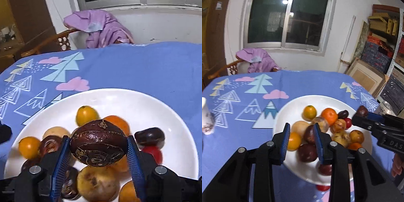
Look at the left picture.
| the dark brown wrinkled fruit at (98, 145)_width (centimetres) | 4.0 |
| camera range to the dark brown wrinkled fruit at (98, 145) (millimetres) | 104 |
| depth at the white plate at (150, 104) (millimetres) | 237 |
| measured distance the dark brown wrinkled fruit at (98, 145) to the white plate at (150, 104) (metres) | 0.158 |
